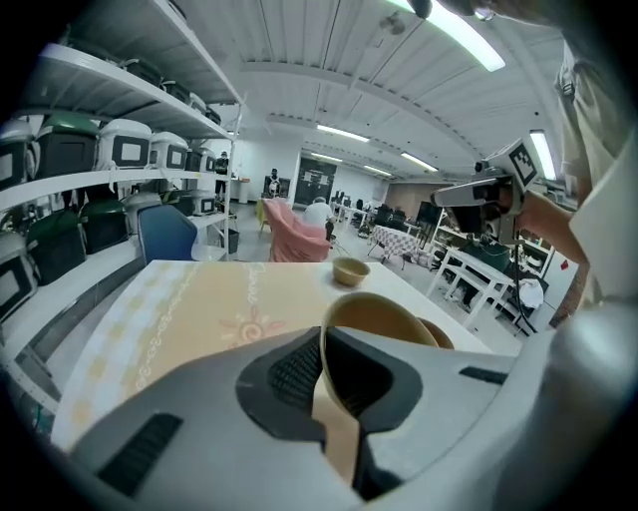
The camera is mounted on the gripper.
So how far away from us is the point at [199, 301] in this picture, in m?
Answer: Roughly 0.24 m.
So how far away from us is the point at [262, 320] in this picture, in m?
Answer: Roughly 0.25 m.
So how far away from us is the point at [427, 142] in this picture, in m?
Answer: Roughly 2.65 m.
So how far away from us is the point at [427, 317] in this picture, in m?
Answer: Roughly 0.33 m.
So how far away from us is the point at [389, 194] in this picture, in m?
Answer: Roughly 5.53 m.
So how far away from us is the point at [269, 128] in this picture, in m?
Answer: Roughly 3.68 m.
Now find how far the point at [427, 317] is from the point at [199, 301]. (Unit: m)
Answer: Looks like 0.53 m.
